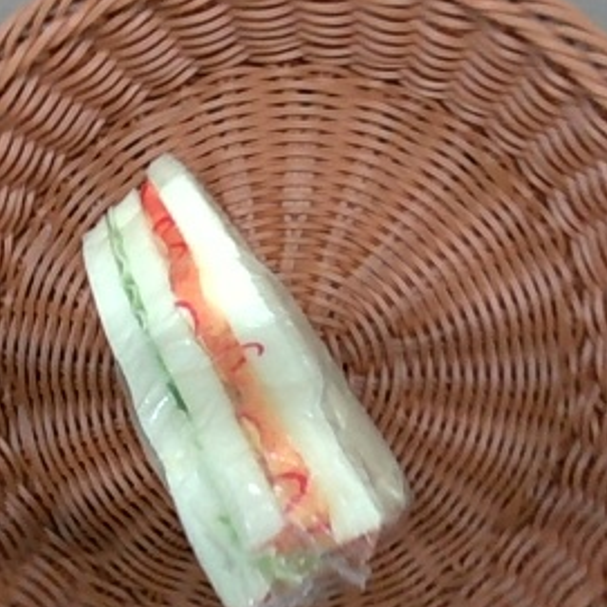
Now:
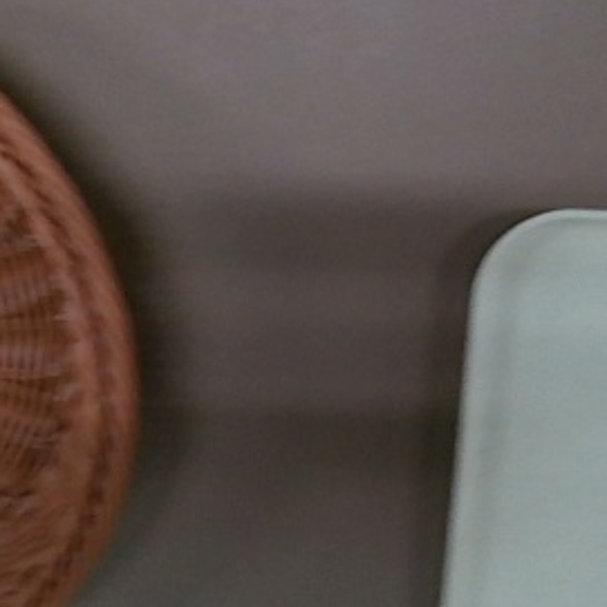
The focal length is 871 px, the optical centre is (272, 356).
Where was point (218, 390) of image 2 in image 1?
out of view
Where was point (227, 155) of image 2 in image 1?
out of view
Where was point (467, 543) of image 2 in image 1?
out of view
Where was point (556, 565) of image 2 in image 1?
out of view
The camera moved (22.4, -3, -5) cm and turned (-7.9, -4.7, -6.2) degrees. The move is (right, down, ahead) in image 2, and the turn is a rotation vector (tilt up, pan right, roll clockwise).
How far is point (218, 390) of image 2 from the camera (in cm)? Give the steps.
Same point in image 1: out of view, so can't triangulate
Depth by eye ≈ 37.1 cm
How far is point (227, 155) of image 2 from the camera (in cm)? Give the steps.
Same point in image 1: out of view, so can't triangulate
Depth by eye ≈ 34.1 cm
